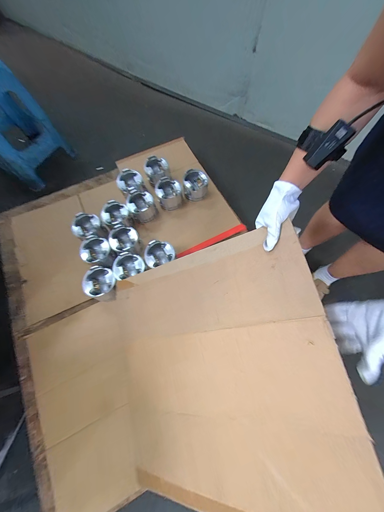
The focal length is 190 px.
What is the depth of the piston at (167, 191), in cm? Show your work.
Opposite edges: (169, 177), (169, 210)
Real size ~ 15.2 cm
Apparent size = 210 - 177 = 33 px
Depth = focal length * real size / apparent size = 190 * 15.2 / 33 = 87.5 cm
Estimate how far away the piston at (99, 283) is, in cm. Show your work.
Opposite edges: (99, 266), (99, 301)
Real size ~ 12.8 cm
Apparent size = 301 - 266 = 35 px
Depth = focal length * real size / apparent size = 190 * 12.8 / 35 = 69.5 cm
